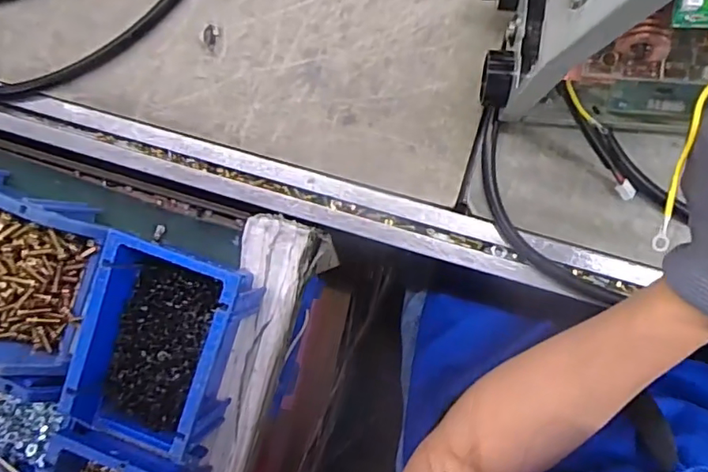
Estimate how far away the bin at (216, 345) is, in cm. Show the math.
Endpoints: (188, 255), (130, 441)
Actual size ≈ 14.7 cm
Size in the image = √((188 − 130)² + (441 − 255)²) = 195 px
Focal length ≈ 540 px
Distance from the camera = focal length × actual size ÷ size in the image = 540 × 14.7 ÷ 195 = 40.7 cm
